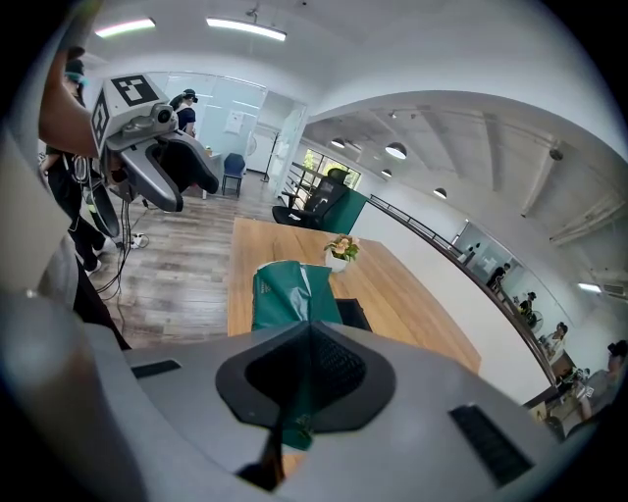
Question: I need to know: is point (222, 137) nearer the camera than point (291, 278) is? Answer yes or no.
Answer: No.

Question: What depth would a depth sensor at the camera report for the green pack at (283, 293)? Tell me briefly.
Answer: Roughly 0.13 m.

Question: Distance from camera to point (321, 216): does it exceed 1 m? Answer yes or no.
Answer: Yes.

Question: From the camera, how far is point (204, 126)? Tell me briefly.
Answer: About 2.08 m from the camera.

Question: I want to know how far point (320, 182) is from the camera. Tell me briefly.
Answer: It's 1.89 m away.

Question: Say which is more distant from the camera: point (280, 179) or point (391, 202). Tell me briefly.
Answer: That would be point (391, 202).

